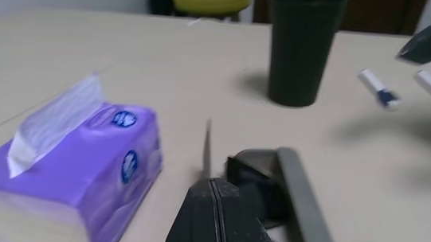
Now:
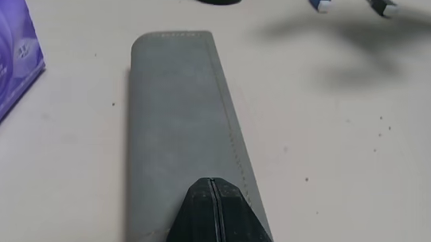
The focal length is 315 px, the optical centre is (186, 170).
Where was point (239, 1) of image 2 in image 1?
[313, 102]
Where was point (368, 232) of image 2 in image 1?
out of view
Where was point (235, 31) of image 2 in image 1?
[313, 132]
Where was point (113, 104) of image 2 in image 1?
hidden
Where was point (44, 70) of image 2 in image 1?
[161, 170]
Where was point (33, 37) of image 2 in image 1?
[158, 148]
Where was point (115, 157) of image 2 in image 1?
out of view
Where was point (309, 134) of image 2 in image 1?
[392, 231]
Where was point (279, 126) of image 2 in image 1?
[362, 223]
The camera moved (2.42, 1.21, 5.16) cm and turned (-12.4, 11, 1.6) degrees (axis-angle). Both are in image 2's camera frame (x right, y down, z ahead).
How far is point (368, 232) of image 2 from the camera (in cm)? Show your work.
In image 1: out of view, so can't triangulate
Estimated depth: about 16.0 cm
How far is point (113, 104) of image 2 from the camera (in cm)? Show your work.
In image 1: hidden, so can't triangulate
Estimated depth: about 21.4 cm
